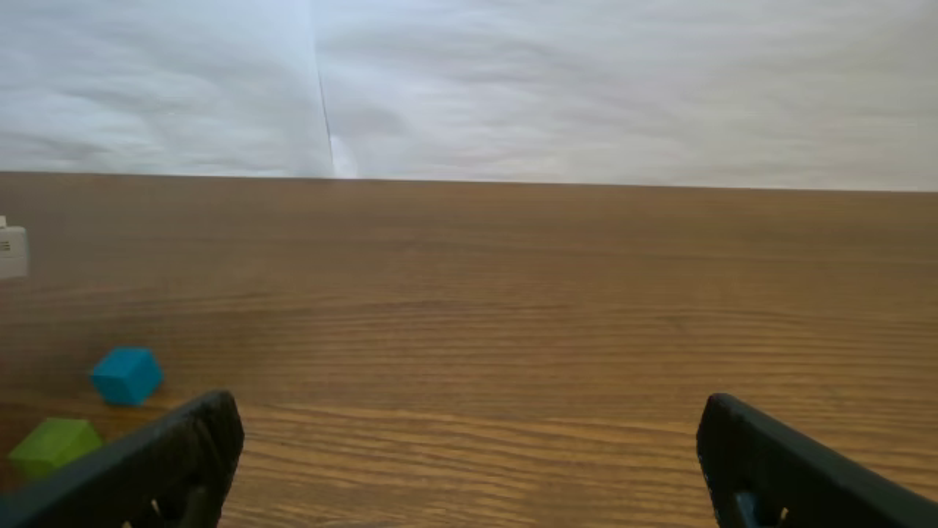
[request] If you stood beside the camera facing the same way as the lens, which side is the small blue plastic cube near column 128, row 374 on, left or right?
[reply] Left.
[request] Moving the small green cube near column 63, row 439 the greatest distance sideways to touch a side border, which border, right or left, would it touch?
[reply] Right.
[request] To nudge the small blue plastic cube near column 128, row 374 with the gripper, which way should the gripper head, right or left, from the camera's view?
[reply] Left.
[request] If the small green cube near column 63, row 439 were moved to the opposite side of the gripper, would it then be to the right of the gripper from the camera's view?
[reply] Yes.
